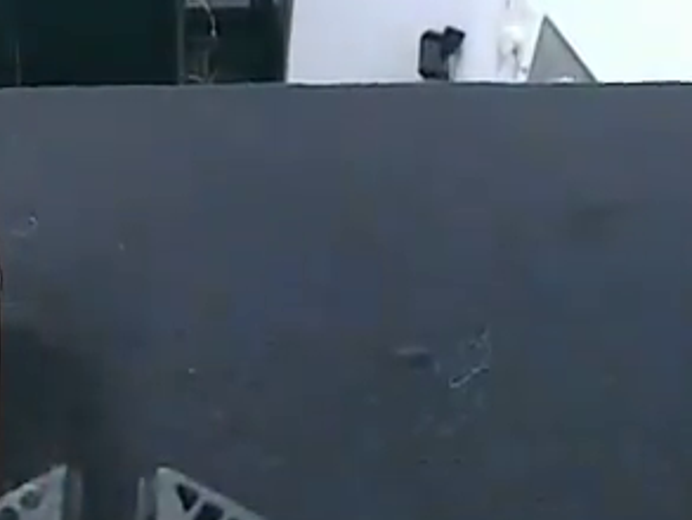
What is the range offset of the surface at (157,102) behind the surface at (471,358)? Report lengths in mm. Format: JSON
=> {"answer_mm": 114}
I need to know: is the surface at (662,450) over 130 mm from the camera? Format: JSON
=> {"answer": true}
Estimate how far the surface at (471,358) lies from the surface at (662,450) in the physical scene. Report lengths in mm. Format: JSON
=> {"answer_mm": 55}
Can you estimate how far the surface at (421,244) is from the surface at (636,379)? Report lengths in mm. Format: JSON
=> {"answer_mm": 81}
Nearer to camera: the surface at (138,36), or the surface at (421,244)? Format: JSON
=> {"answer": "surface at (421,244)"}
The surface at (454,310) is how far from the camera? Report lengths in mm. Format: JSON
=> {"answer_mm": 329}
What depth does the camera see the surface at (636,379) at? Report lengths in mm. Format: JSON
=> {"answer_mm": 311}
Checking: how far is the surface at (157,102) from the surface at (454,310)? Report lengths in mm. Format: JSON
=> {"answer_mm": 165}
